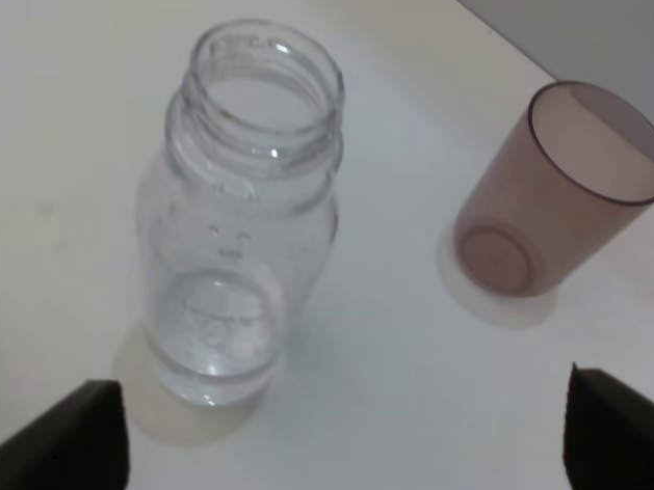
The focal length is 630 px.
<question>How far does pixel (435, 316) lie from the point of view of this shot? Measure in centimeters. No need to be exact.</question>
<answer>33</answer>
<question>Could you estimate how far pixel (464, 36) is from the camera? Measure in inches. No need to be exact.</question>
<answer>19</answer>
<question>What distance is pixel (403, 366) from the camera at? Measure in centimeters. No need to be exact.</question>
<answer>31</answer>
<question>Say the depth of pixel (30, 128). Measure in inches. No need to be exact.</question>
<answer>13</answer>
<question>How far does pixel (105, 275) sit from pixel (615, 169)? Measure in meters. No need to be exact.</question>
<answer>0.26</answer>
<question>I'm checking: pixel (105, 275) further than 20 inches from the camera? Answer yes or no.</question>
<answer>No.</answer>
